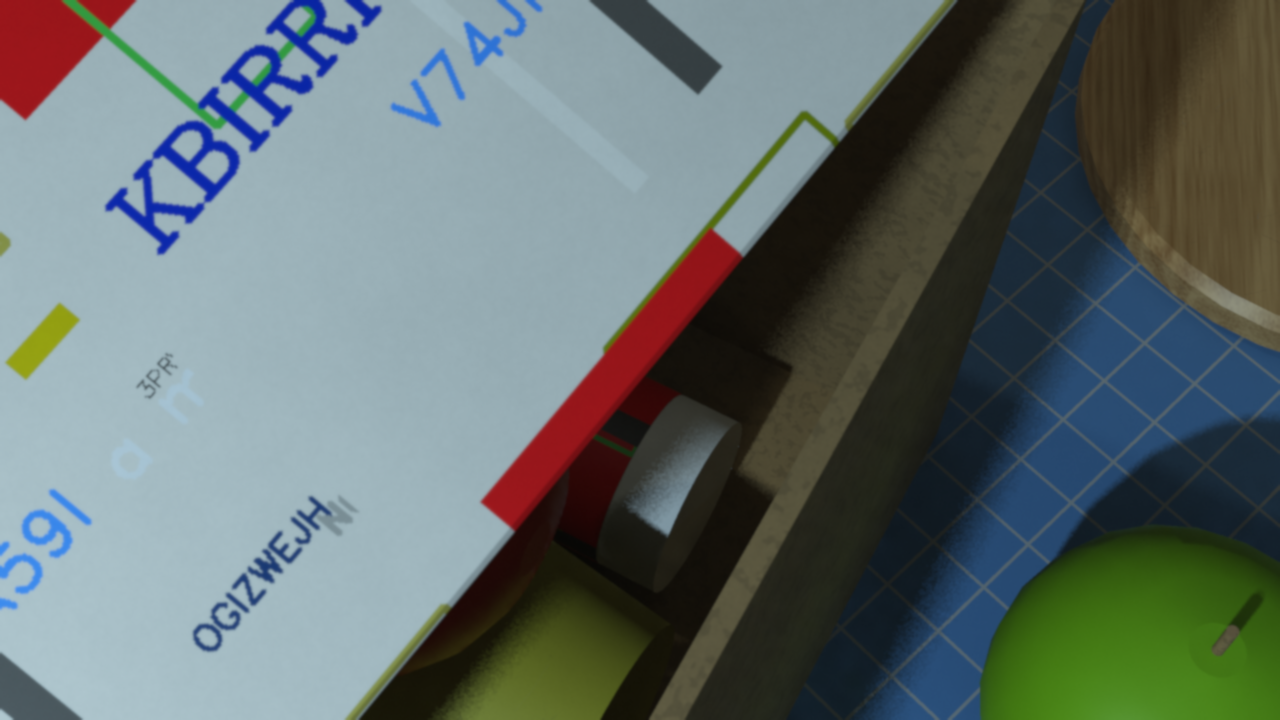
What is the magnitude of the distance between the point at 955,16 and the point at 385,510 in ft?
0.546

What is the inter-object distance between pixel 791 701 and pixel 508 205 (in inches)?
8.74

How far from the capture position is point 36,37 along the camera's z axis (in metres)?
0.230

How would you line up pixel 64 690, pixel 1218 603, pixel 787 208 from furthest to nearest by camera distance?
pixel 787 208 > pixel 1218 603 > pixel 64 690

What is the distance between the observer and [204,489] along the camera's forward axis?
22.9cm

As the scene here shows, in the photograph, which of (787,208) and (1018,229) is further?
(1018,229)

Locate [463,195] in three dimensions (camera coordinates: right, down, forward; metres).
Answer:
(-0.022, -0.021, 0.236)

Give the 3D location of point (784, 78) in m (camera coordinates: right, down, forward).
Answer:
(0.019, -0.037, 0.244)

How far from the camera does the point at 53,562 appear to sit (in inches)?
8.89

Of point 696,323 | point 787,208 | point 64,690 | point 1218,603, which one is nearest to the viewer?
point 64,690

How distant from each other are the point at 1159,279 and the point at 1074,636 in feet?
0.487

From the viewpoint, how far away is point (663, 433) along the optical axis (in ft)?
1.387

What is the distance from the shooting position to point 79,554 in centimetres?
22.6

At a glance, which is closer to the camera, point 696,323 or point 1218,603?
point 1218,603

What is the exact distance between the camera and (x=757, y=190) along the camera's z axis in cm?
24.2

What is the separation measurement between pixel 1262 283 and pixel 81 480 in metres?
0.346

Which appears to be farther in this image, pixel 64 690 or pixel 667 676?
pixel 667 676

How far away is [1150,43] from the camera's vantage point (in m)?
0.523

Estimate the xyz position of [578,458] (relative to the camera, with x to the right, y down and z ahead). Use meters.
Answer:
(-0.014, 0.022, 0.422)

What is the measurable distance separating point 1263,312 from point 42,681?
1.147 feet

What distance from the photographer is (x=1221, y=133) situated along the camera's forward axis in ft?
1.668

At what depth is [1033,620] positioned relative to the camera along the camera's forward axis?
1.286 feet

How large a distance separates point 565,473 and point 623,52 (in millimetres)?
109
